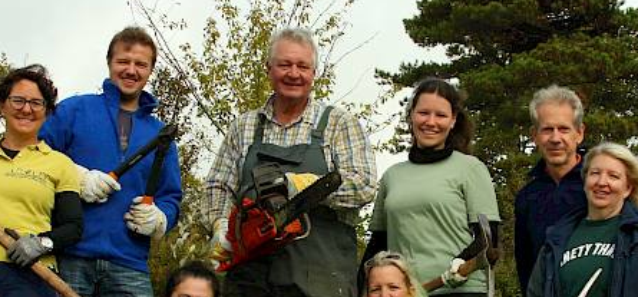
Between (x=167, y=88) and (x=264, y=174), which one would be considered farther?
(x=167, y=88)

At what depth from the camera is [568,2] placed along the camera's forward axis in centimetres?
2184

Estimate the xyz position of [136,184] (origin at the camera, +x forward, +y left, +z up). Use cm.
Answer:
(457, 83, -16)

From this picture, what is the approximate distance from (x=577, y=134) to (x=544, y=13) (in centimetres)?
1837

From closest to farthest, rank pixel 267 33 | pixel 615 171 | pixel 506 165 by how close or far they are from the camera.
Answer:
pixel 615 171, pixel 267 33, pixel 506 165

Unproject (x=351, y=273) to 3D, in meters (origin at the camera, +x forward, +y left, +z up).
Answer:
(4.34, -0.14, -0.54)

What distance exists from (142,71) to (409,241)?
4.80 feet

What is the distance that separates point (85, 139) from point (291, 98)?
990 mm

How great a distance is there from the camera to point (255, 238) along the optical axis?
415cm

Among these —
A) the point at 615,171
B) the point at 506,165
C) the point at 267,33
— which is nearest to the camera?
the point at 615,171

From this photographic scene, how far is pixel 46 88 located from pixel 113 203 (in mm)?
588

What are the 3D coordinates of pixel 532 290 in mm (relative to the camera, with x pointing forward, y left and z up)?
(4197, -909, -604)

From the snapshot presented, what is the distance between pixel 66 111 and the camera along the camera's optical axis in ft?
15.3

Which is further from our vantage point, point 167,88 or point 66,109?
point 167,88

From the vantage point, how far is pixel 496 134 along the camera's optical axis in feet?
66.7

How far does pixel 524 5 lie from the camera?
69.4ft

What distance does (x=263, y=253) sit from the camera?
4.23 metres

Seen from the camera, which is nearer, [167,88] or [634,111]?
[167,88]

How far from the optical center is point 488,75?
68.3 feet

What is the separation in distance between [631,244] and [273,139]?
63.2 inches

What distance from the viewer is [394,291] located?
13.5 feet

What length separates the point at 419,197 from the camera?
14.8 feet

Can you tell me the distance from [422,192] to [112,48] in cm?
158
